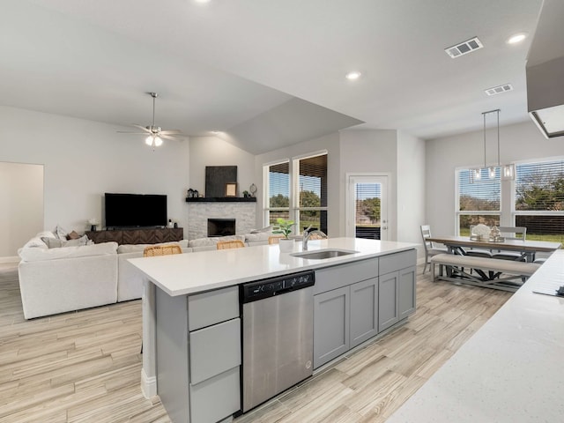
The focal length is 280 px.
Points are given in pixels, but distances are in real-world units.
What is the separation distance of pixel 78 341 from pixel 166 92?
409cm

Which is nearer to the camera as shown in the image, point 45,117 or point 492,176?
point 492,176

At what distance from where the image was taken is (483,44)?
8.66 ft

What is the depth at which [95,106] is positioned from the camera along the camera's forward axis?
227 inches

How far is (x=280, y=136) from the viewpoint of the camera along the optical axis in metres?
6.59

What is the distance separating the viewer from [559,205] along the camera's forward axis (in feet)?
16.6

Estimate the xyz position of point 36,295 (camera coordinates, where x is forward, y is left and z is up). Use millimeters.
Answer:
(3301, 2895, -993)

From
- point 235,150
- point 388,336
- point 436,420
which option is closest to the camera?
point 436,420

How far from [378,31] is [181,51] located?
189 centimetres

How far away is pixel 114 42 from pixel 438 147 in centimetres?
653

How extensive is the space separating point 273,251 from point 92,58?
12.3 feet

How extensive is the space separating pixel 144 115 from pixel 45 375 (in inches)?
216

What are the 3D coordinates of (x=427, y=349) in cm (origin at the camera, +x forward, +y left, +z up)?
(260, -135, -128)

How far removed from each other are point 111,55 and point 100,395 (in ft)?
13.2

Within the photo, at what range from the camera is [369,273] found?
2.55 meters

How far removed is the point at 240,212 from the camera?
809 cm

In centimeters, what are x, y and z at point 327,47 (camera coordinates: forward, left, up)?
(272, -44, 160)

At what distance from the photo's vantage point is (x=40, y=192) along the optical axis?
7.37m

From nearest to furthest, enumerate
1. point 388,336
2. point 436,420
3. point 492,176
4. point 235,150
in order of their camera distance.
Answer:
point 436,420
point 388,336
point 492,176
point 235,150

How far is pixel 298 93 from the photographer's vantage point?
3.82 m

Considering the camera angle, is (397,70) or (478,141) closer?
(397,70)

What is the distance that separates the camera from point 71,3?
217 centimetres

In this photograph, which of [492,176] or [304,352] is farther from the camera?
[492,176]
